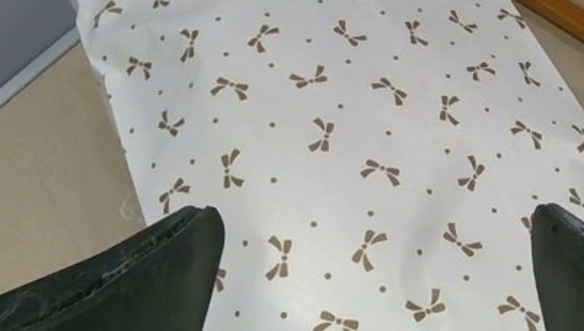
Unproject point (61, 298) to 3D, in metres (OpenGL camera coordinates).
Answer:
(-0.031, -0.018, -0.096)

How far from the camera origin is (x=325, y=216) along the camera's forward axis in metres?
0.275

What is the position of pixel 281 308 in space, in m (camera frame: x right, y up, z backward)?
(-0.003, -0.056, -0.257)

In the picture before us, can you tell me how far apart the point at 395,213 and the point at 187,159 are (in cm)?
9.4

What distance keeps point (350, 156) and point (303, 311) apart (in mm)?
72

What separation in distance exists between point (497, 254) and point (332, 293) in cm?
8.0

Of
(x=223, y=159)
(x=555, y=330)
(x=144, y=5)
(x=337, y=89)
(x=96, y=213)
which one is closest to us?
(x=555, y=330)

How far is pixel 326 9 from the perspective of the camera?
0.331 m

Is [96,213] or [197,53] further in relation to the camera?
[96,213]

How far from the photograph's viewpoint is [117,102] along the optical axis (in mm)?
316

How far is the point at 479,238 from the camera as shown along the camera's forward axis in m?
0.283

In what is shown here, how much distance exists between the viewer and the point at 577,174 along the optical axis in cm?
29.5

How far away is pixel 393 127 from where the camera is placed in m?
0.300

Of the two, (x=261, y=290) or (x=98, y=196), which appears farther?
(x=98, y=196)

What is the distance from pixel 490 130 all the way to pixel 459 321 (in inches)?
3.96

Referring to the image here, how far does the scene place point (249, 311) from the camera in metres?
0.256

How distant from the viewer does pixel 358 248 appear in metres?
0.271

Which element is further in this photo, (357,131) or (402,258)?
(357,131)

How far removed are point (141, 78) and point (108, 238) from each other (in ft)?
0.427

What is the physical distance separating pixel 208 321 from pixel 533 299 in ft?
0.466

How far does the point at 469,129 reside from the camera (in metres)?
0.309

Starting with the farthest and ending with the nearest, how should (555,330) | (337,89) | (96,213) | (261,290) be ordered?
1. (96,213)
2. (337,89)
3. (261,290)
4. (555,330)

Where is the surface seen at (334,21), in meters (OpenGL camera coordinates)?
(0.023, 0.076, -0.327)
